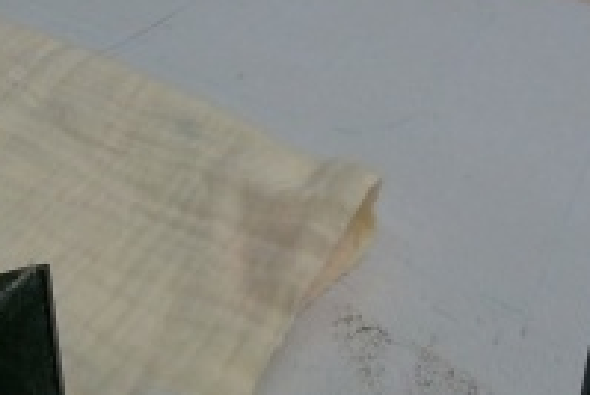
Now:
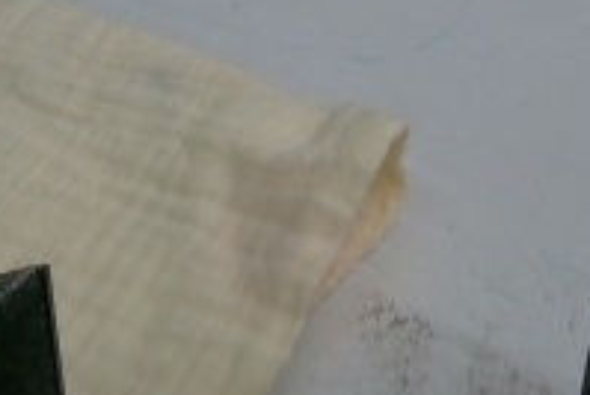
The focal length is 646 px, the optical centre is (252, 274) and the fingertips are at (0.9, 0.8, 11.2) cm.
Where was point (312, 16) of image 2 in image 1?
[307, 90]
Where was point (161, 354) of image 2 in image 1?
[180, 333]
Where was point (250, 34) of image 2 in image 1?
[258, 98]
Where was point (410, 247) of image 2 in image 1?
[375, 275]
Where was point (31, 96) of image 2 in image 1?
[75, 130]
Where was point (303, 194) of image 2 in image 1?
[299, 222]
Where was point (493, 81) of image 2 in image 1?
[446, 156]
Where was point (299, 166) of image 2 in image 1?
[296, 201]
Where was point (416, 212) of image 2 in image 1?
[381, 249]
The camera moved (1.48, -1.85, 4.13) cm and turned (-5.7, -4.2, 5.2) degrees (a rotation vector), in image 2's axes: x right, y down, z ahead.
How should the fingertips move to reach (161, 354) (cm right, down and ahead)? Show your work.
In image 1: (180, 333)
Lens distortion: small
Corrected for the turn = (180, 333) rotated by (5.7, 4.2, -5.2) degrees = (231, 273)
Shift in y = 273 − 354 = -81 px
Pixels from centre = 273 − 274 = -1 px
Depth = (focal length × move down − pixels from centre × move ahead) ÷ shift = (646 × (-1.85) − (-1) × 4.13) ÷ (-81) = (-1195.1 − (-4.13)) ÷ (-81) = -1190.97 ÷ (-81) = 14.7 cm
Right of the camera = (x − centre x) × depth ÷ focal length = (161 − 252) × 14.7 ÷ 646 = -2.1 cm
Down from the camera = (y − centre y) × depth ÷ focal length = (354 − 274) × 14.7 ÷ 646 = 1.8 cm
Offset = (right, down, depth) − fingertips = (-2.1, 1.8, 14.7) − (0.9, 0.8, 11.2) = (-3.0, 1.0, 3.5) cm
Between the fingers? no
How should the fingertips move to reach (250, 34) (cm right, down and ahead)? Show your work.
In image 1: (258, 98)
Lens distortion: small
Corrected for the turn = (258, 98) rotated by (5.7, 4.2, -5.2) degrees = (287, 24)
Shift in x = 287 − 250 = 37 px
Pixels from centre = 287 − 252 = 35 px
Depth = (focal length × move right − pixels from centre × move ahead) ÷ shift = (646 × 1.48 − 35 × 4.13) ÷ 37 = (956.08 − 144.55) ÷ 37 = 811.53 ÷ 37 = 21.9 cm
Right of the camera = (x − centre x) × depth ÷ focal length = (250 − 252) × 21.9 ÷ 646 = -0.1 cm
Down from the camera = (y − centre y) × depth ÷ focal length = (34 − 274) × 21.9 ÷ 646 = -8.1 cm
Offset = (right, down, depth) − fingertips = (-0.1, -8.1, 21.9) − (0.9, 0.8, 11.2) = (-1.0, -8.9, 10.7) cm
Between the fingers? no
